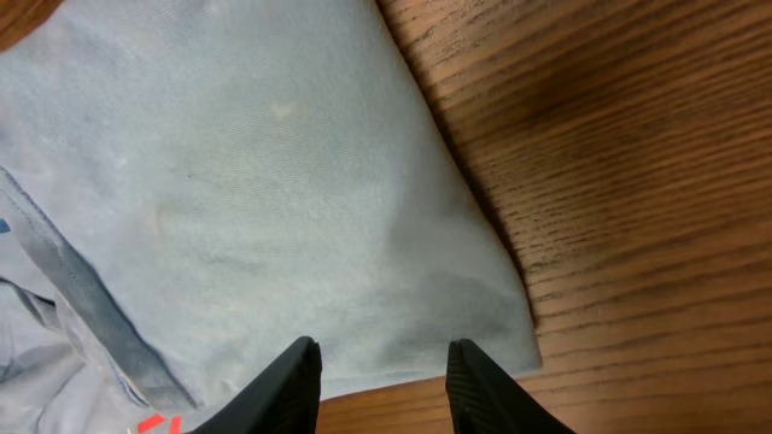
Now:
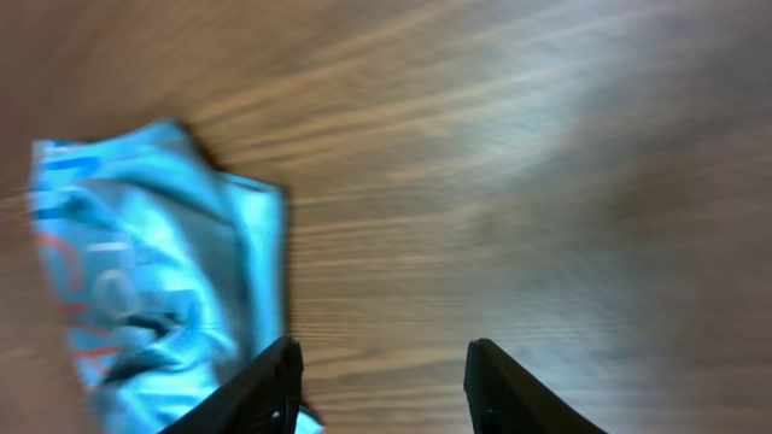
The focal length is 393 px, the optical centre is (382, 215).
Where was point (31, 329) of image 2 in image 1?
out of view
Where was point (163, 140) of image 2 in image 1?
out of view
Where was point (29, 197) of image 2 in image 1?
out of view
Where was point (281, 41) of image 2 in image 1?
out of view
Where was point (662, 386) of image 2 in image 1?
[581, 292]
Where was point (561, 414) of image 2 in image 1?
on the gripper
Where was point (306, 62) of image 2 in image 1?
out of view
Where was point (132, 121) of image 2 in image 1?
out of view
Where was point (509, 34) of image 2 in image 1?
out of view
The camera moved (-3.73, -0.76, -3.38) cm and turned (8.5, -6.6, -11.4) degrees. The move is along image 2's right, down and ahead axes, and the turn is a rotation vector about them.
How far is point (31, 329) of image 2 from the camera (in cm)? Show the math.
Match in image 1: out of view, so can't triangulate
Depth by eye ≈ 42.5 cm
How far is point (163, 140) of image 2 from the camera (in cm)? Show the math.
Match in image 1: out of view, so can't triangulate
Depth by eye ≈ 23.6 cm
